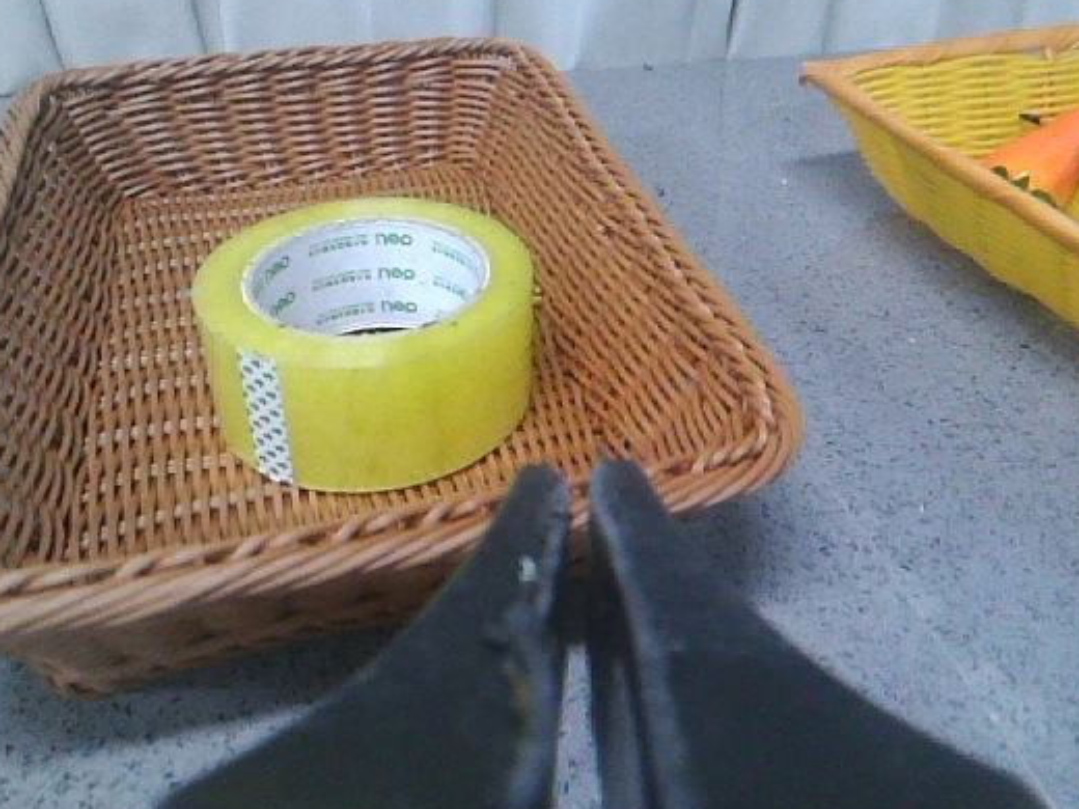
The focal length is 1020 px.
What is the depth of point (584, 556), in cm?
10.3
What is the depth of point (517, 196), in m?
0.478
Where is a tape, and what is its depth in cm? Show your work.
Location: (368, 343)
Edge pixels: (207, 362), (533, 326)
Size in the image = sqrt((533 - 207)^2 + (362 - 326)^2) = 328 px
Actual size ≈ 10.3 cm
Depth = focal length * actual size / size in the image = 1020 * 10.3 / 328 = 32.0 cm
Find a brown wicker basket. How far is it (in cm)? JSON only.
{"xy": [36, 231], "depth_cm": 39.2}
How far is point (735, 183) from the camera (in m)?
0.558
